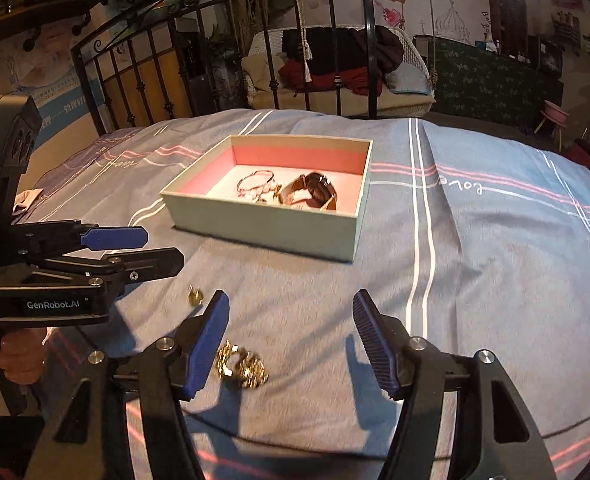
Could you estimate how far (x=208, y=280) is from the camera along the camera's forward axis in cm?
20.2

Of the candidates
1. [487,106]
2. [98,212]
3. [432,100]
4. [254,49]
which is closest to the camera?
[98,212]

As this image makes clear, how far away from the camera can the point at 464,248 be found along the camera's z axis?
0.592ft

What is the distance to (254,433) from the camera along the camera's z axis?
0.11 meters

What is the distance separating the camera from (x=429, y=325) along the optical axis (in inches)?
5.85

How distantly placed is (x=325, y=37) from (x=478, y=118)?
1642mm

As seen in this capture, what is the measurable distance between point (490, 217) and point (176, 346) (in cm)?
27.7

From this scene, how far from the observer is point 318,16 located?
64.09 inches

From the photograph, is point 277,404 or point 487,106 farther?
point 487,106

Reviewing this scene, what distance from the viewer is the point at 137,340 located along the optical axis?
157 millimetres

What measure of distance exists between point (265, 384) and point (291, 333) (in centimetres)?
4.0

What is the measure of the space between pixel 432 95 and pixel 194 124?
127.8 centimetres

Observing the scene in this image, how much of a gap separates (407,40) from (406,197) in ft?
5.68

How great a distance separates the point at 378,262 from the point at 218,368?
0.14 metres

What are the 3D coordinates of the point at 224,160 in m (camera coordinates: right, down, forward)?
(-0.098, -0.110, 0.328)

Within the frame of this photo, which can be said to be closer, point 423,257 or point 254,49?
point 423,257

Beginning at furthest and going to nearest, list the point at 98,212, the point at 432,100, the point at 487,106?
the point at 487,106 → the point at 432,100 → the point at 98,212

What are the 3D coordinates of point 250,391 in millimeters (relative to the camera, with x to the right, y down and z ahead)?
(-26, 92, 130)

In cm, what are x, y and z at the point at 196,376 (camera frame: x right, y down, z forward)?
(-3.0, 4.3, 6.6)

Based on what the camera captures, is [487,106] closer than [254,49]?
No

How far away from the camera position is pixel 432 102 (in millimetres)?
1086

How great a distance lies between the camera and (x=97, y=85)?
2.490 feet

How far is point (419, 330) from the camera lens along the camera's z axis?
0.15 m
